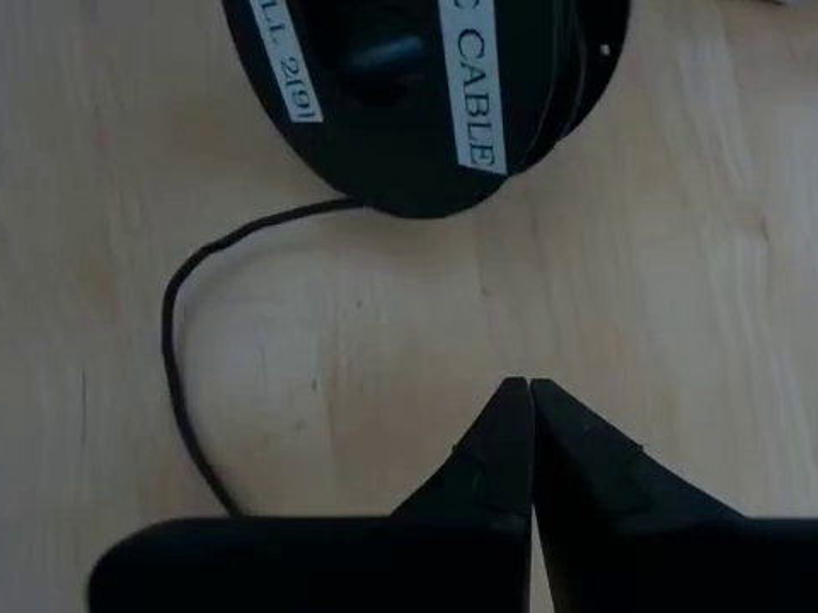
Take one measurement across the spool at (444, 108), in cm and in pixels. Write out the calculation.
True size ≈ 6.7 cm
Edge pixels: (264, 108), (590, 108)
Apparent size = 590 - 264 = 326 px
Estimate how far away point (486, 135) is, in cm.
9.8
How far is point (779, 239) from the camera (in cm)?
16.1
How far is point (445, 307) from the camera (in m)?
0.141
